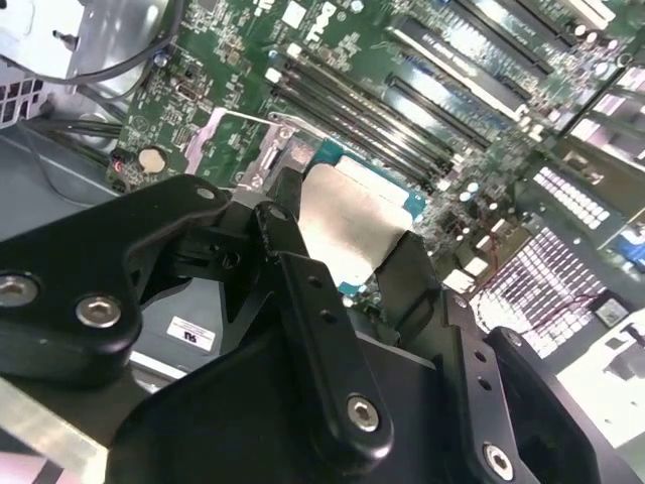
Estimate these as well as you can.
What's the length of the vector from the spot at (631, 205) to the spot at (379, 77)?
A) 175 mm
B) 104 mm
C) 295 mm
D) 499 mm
A
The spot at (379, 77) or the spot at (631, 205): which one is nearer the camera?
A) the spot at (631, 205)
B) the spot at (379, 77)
A
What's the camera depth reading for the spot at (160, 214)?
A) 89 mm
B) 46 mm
A
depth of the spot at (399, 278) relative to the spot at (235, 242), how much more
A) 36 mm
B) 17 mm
A
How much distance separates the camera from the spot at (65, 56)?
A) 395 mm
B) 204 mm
B
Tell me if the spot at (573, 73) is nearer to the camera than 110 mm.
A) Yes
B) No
B
